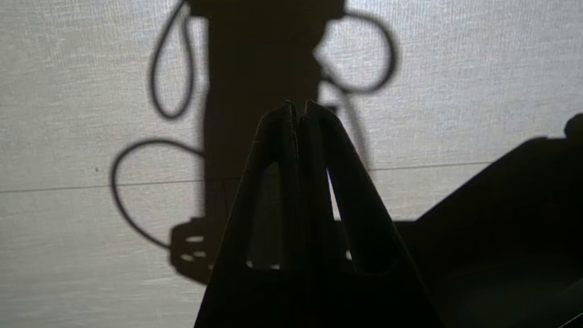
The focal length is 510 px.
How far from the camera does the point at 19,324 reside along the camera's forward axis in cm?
56.3

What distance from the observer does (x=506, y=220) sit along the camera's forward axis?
514mm

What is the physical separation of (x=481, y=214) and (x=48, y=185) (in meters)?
0.422

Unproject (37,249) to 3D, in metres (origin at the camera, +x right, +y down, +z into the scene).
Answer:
(-0.265, 0.089, 0.516)

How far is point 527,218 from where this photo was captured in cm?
51.3

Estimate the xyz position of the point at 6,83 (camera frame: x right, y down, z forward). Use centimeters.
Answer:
(-25.5, -7.2, 43.5)

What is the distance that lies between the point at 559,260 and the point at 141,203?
40.8cm

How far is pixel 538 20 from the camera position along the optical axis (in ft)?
1.417

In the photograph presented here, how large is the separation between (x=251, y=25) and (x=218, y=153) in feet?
0.404

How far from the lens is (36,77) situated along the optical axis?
43.3cm

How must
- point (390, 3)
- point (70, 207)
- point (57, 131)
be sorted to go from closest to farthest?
1. point (390, 3)
2. point (57, 131)
3. point (70, 207)

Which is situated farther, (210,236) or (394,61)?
(210,236)

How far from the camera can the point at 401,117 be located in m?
0.465

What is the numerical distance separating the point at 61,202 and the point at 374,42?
1.097 ft

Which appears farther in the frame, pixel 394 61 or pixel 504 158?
pixel 504 158

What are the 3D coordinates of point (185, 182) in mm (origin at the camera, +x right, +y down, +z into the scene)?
(-102, 17, 485)

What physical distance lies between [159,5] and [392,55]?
0.660 feet

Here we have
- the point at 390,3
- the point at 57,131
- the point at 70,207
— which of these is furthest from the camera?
the point at 70,207

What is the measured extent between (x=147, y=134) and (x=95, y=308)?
22.6 centimetres

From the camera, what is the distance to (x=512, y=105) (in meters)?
0.465

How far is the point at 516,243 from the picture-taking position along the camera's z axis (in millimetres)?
522

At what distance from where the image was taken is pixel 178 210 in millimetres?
498

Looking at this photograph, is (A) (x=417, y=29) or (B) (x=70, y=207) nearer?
(A) (x=417, y=29)
